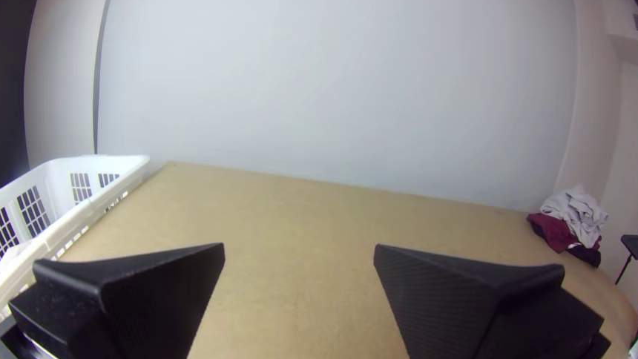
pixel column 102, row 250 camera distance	21.8 cm.
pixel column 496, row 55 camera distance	59.0 cm.
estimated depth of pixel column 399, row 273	8.6 cm.
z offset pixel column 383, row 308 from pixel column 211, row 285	15.7 cm.
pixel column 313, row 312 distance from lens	22.9 cm.
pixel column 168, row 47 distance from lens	53.1 cm.
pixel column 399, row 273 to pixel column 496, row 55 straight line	84.8 cm.
